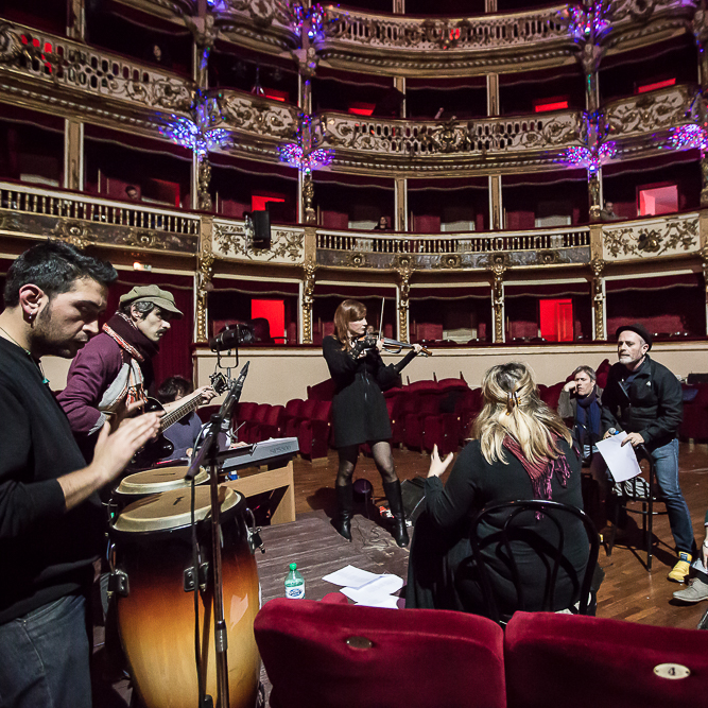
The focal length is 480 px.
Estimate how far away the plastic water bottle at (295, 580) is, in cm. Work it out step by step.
Edges: (294, 563), (294, 598)
Actual span across the view ≈ 19.1 cm
Span in the image = 598 - 563 = 35 px
Depth = focal length × actual span / span in the image = 480 × 19.1 / 35 = 261.9 cm
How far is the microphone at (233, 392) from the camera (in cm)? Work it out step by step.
Edges: (248, 363), (220, 421)
Actual span across the view ≈ 19.8 cm
Span in the image = √((248 - 220)² + (421 - 363)²) = 64 px
Depth = focal length × actual span / span in the image = 480 × 19.8 / 64 = 148.5 cm
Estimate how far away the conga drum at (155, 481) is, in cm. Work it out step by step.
Edges: (113, 494), (208, 472)
Actual span across the view ≈ 38.2 cm
Span in the image = √((208 - 113)² + (494 - 472)²) = 98 px
Depth = focal length × actual span / span in the image = 480 × 38.2 / 98 = 187.1 cm
